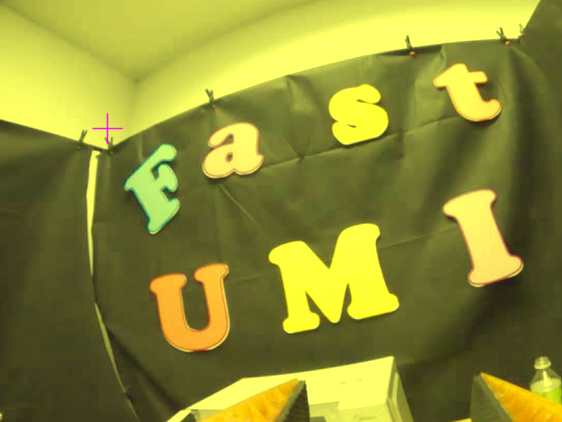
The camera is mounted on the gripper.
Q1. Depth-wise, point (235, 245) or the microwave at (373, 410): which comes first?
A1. microwave at (373, 410)

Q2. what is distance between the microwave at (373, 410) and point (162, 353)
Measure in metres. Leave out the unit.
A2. 0.806

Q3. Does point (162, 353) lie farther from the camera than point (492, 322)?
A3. Yes

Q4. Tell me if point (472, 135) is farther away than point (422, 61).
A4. No

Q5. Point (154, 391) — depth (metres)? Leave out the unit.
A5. 0.910

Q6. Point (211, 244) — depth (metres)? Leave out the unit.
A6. 1.056

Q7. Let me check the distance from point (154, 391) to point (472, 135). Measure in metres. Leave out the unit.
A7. 1.380

